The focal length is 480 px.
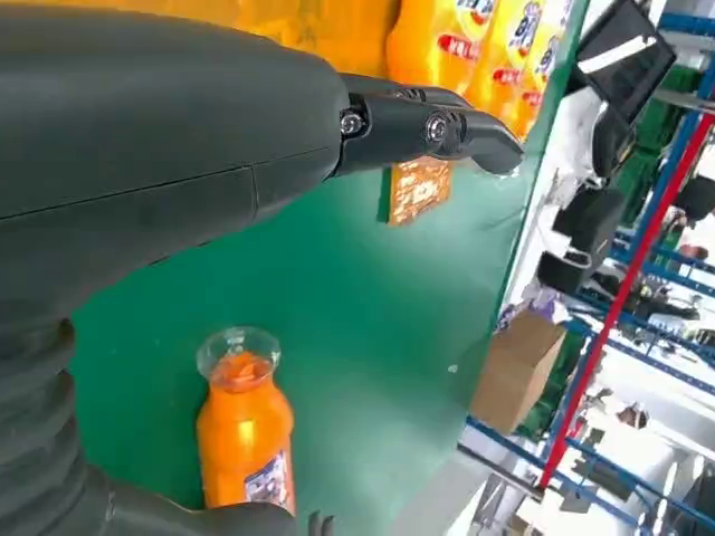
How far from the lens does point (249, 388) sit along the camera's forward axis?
0.363 metres

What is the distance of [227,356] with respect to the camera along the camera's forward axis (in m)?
0.362

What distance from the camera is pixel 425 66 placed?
35.2 cm

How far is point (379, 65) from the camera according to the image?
0.389 m

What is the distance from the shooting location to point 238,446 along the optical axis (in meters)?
0.371

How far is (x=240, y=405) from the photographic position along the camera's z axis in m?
0.368

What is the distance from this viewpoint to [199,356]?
36.5 centimetres
